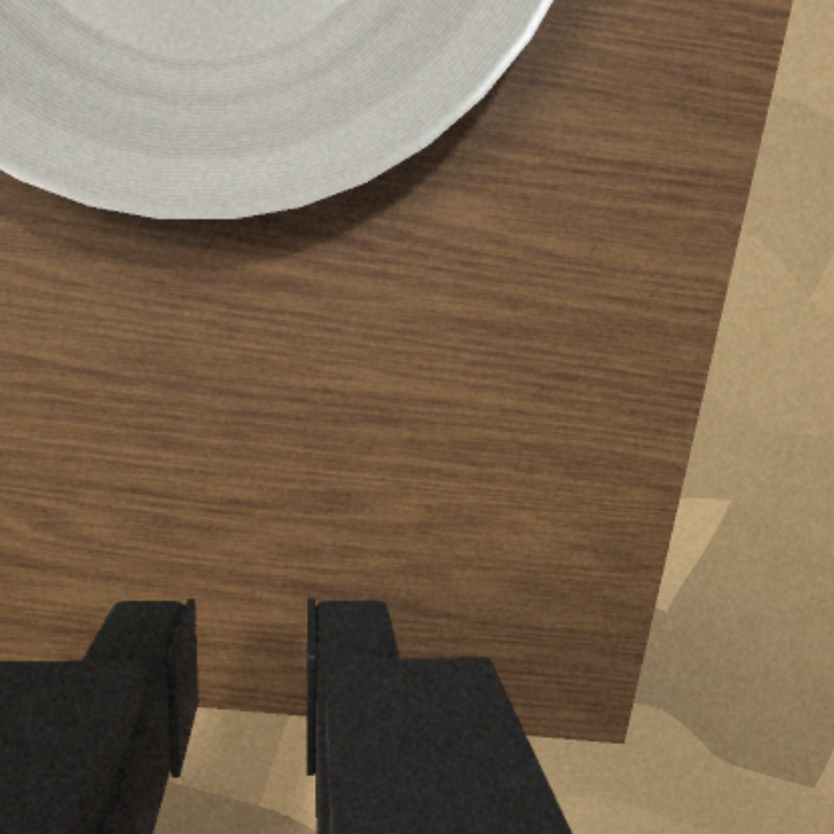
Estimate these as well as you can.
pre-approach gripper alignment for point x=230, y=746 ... 0.6in to the left, 2.9in down
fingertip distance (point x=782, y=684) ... 7.2in
